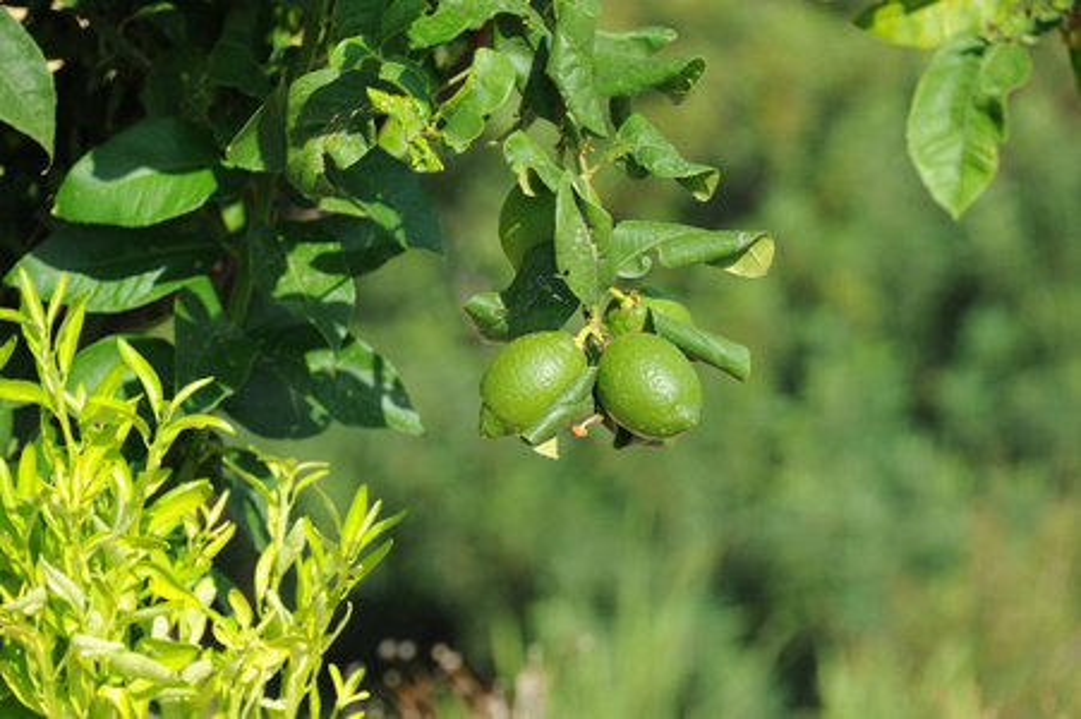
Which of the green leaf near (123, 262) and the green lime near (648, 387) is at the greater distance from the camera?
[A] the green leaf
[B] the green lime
A
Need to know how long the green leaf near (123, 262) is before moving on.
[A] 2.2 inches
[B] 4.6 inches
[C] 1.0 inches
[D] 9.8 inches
B
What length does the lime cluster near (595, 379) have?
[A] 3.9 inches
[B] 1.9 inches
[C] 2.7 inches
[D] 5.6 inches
A
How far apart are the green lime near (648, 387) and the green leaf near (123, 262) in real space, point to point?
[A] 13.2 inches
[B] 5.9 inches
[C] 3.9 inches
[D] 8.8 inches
A
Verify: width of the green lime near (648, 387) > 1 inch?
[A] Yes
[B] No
A
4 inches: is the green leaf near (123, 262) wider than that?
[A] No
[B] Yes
A
